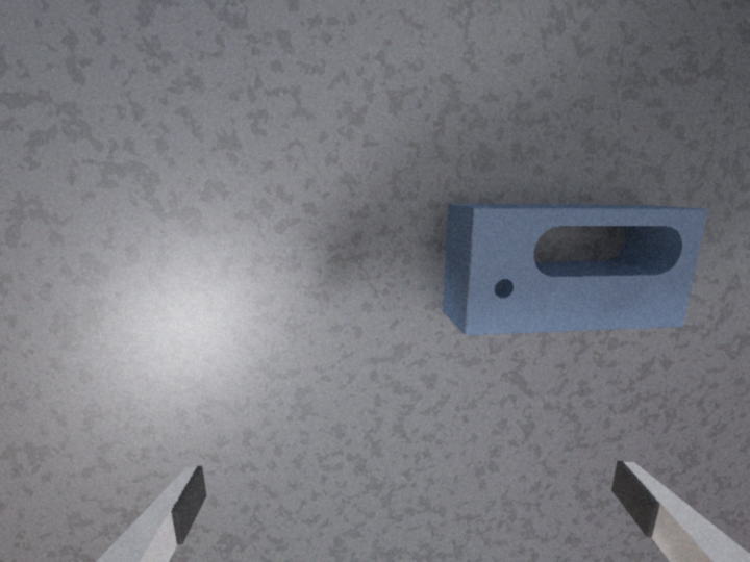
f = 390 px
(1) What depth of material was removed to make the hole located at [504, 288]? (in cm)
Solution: 0.8
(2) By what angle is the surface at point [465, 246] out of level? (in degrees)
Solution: 90
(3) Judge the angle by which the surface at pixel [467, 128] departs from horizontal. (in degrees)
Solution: 0
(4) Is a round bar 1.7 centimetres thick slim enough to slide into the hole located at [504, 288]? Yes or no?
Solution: No
